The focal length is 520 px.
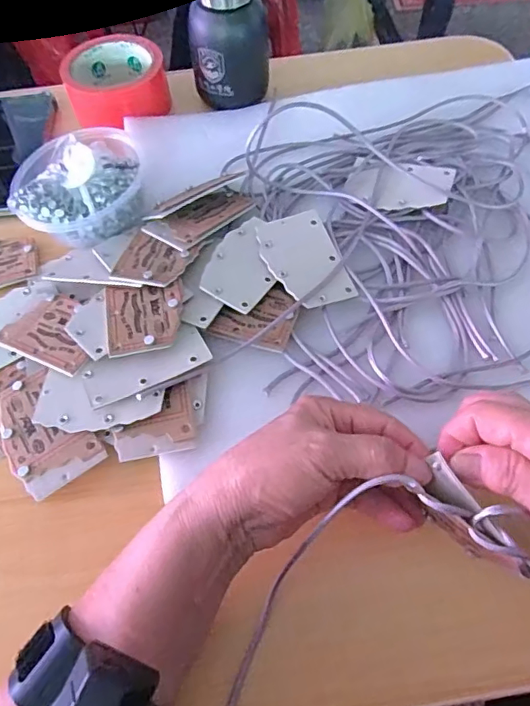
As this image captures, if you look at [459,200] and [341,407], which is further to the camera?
[459,200]

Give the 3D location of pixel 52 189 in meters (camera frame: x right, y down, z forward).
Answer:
(-0.163, -0.126, 0.399)

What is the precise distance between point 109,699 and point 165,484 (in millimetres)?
145

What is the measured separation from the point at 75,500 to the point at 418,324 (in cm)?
26.3

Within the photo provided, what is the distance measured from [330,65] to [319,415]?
0.469m

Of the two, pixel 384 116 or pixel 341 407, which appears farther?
pixel 384 116

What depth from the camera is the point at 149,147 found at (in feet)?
1.579

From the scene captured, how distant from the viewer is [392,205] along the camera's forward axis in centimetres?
42.1

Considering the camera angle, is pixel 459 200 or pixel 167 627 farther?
pixel 459 200

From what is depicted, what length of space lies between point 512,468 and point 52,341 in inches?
11.86

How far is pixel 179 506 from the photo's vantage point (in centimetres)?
25.9

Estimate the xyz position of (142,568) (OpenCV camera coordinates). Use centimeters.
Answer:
(-5.9, 10.4, 24.9)

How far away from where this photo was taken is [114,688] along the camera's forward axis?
0.634 feet

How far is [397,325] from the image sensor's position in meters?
0.374

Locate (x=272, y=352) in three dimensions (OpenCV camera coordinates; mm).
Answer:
(5, 0, 365)

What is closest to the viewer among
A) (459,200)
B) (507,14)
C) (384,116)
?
(459,200)

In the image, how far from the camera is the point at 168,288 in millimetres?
375

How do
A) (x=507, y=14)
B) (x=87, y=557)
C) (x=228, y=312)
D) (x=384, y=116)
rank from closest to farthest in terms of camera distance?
(x=87, y=557) < (x=228, y=312) < (x=384, y=116) < (x=507, y=14)

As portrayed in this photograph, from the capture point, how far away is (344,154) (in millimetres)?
456

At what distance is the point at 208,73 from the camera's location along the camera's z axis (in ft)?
1.603

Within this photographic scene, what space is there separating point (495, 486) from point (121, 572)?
18.6 centimetres

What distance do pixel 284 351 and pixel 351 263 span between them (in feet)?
0.297

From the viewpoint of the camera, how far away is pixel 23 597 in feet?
1.039
